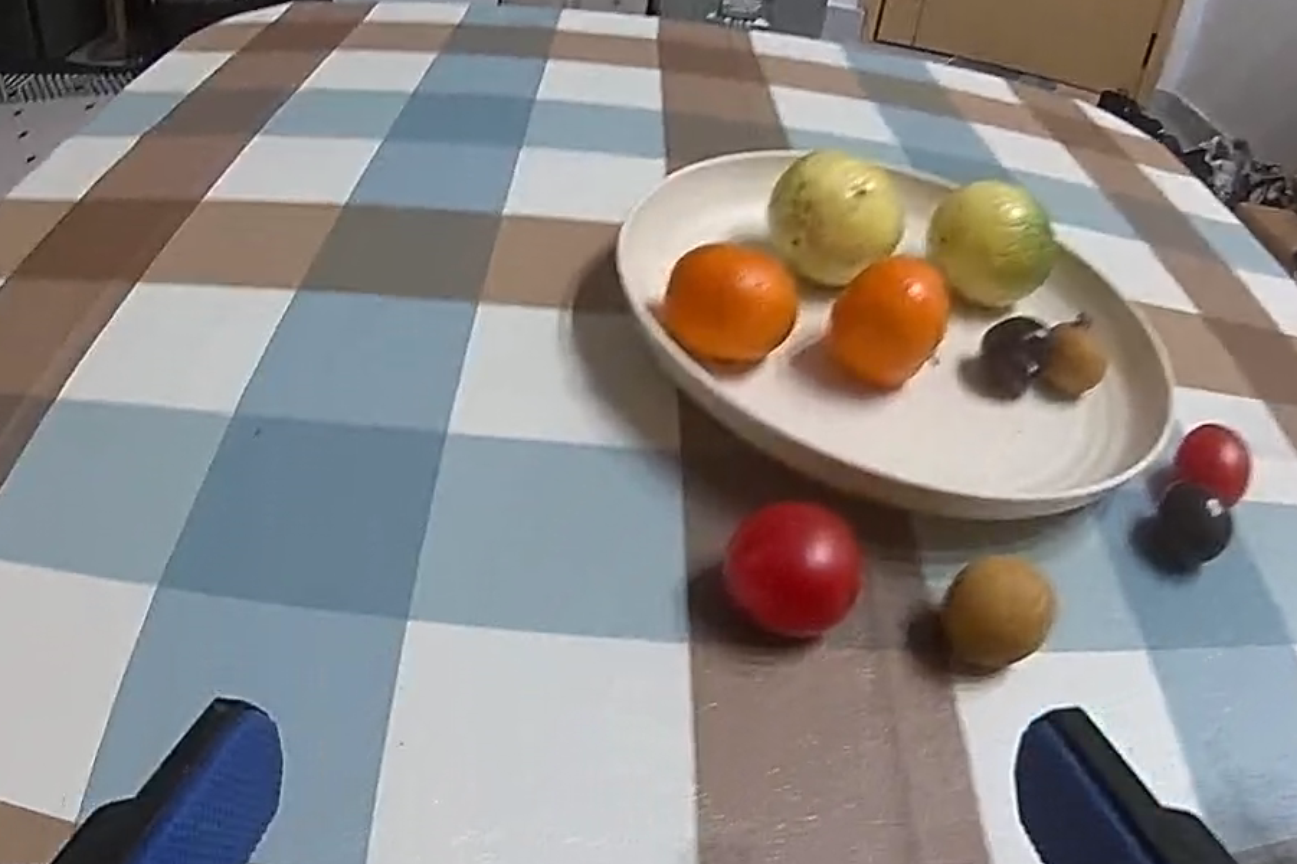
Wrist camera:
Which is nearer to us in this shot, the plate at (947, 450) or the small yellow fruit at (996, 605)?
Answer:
small yellow fruit
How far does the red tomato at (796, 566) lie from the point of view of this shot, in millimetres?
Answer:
195
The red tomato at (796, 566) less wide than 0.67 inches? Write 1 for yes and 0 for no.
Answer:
0
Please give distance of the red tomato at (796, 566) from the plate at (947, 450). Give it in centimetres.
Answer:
9.5
